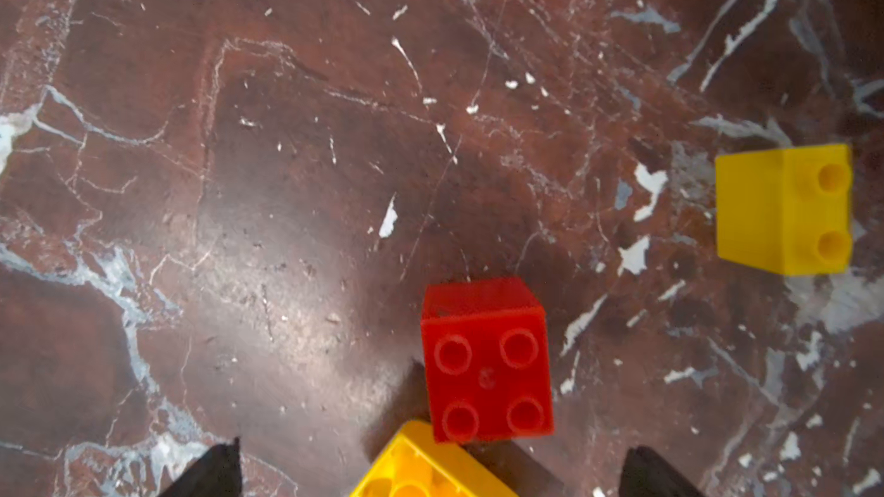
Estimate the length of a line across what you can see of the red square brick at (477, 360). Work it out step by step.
Real size ≈ 3.2 cm
Edge pixels: (424, 365), (549, 355)
Apparent size = sqrt((549 - 424)^2 + (365 - 355)^2) = 125 px
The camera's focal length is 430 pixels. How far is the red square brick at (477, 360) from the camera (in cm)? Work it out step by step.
Distance = focal length * real size / apparent size = 430 * 3.2 / 125 = 11.0 cm
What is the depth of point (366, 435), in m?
0.153
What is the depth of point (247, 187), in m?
0.147
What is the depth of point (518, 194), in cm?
14.3
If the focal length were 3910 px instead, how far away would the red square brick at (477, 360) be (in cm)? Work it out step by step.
Distance = focal length * real size / apparent size = 3910 * 3.2 / 125 = 100.1 cm
